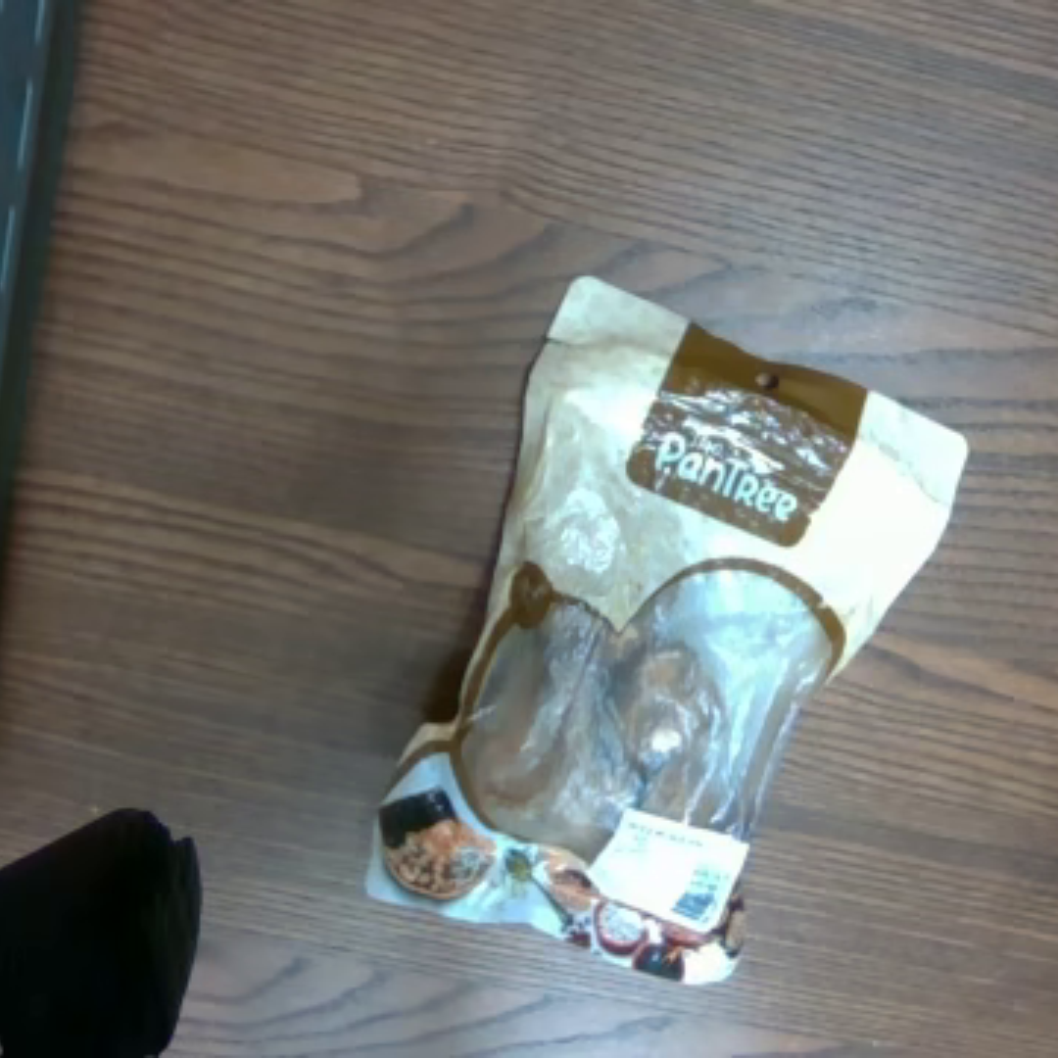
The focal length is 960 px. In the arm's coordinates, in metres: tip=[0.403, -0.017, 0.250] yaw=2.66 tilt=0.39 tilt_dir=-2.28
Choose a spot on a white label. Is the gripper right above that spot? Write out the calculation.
White label: pixel (668, 868)
Spot straight below the gripper: (577, 577)
Error right in the picture ≈ 0.031 m
Error up in the picture ≈ -0.100 m
Picture right, in the arm's axes = (cos(yaw), sin(yaw)) = (cos(2.66), sin(2.66)) = (-0.886, 0.463)
Picture up, in the arm's axes = (-sin(yaw), cos(yaw)) = (-0.463, -0.886)
Move = error right * picture right + error up * picture up = 0.031 * (-0.886, 0.463) + (-0.100) * (-0.463, -0.886) = (0.019, 0.103) m
Goal = tip + move = (0.403, -0.017) + (0.019, 0.103) = (0.422, 0.086) m
Distance to move = sqrt(0.019^2 + 0.103^2) = 0.105 m
Lined up (within 0.02 m)? 0.105 >= 0.02, so no
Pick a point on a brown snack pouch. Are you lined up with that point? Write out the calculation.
Brown snack pouch: pixel (733, 486)
Spot straight below the gripper: (577, 577)
Error right in the picture ≈ 0.054 m
Error up in the picture ≈ 0.031 m
Picture right, in the arm's axes = (cos(yaw), sin(yaw)) = (cos(2.66), sin(2.66)) = (-0.886, 0.463)
Picture up, in the arm's axes = (-sin(yaw), cos(yaw)) = (-0.463, -0.886)
Move = error right * picture right + error up * picture up = 0.054 * (-0.886, 0.463) + 0.031 * (-0.463, -0.886) = (-0.062, -0.002) m
Goal = tip + move = (0.403, -0.017) + (-0.062, -0.002) = (0.341, -0.019) m
Distance to move = sqrt((-0.062)^2 + (-0.002)^2) = 0.062 m
Lined up (within 0.02 m)? 0.062 >= 0.02, so no
